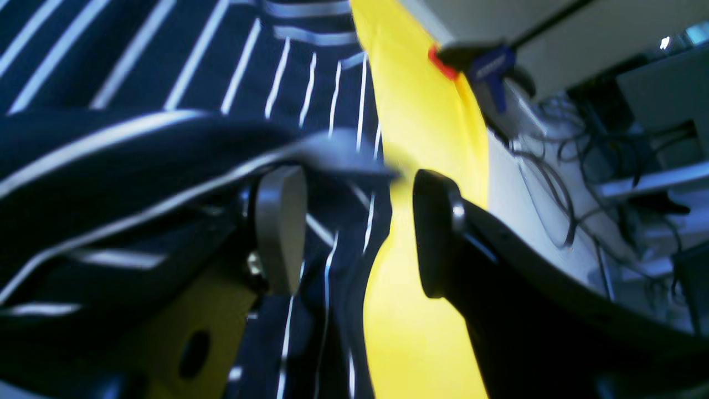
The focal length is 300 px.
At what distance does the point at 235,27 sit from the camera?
0.23 m

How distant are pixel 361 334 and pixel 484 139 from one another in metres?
0.36

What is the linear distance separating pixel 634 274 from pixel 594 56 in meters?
0.68

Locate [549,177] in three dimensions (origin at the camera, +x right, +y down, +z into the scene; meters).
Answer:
(0.412, -0.048, 0.642)

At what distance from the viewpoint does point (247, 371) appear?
16.1cm

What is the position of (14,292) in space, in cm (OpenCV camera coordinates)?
(-12.5, 3.4, 10.9)

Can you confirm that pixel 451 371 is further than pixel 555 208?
No

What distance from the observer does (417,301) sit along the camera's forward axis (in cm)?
27.0

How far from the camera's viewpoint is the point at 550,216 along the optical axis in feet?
1.89

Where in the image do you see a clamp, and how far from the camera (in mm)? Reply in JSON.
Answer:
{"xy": [482, 67], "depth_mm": 454}

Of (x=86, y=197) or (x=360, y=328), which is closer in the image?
(x=86, y=197)

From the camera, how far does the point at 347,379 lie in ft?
0.65

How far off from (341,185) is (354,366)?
0.429 feet

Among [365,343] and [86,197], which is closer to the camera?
[86,197]

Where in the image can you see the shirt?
[110, 167]

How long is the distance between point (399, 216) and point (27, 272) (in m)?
0.24

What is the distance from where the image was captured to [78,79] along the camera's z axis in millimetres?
153

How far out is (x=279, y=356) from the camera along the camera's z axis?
17.4cm

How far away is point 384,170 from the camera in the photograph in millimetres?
291
